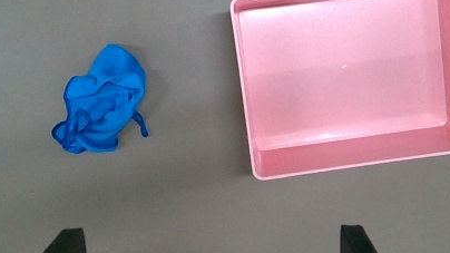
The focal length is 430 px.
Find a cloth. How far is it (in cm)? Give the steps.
Location: (100, 100)
Edges: (95, 57), (101, 151)
Span in pixels = √((101 - 95)² + (151 - 57)²) = 94 px
Physical span ≈ 13.8 cm
Depth = focal length × physical span / span in pixels = 430 × 13.8 / 94 = 63.1 cm
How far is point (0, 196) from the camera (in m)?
0.66
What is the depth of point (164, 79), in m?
0.65
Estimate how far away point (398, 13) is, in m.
0.64
